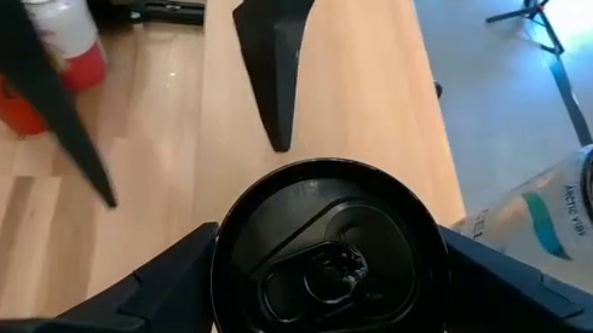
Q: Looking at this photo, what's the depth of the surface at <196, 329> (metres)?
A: ~0.080 m
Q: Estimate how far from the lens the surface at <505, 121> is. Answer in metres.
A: ~1.670 m
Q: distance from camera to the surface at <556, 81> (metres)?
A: ~1.836 m
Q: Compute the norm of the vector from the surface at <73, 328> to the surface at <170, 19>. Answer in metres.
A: ~0.529 m
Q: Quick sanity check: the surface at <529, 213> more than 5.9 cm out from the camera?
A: yep
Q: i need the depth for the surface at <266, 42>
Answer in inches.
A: ~6.6 in
